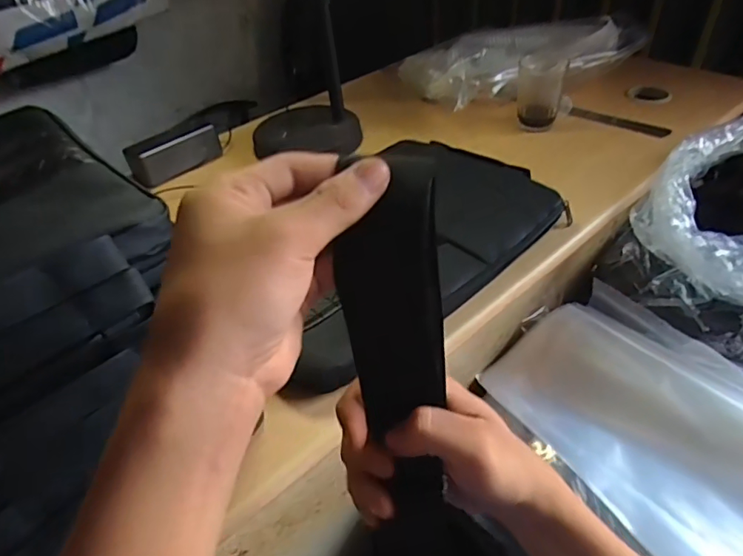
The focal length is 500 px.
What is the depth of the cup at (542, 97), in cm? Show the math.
Endpoints: (545, 56), (534, 131)
Real size ~ 11.4 cm
Apparent size = sqrt((545 - 534)**2 + (131 - 56)**2) = 76 px
Depth = focal length * real size / apparent size = 500 * 11.4 / 76 = 75.0 cm
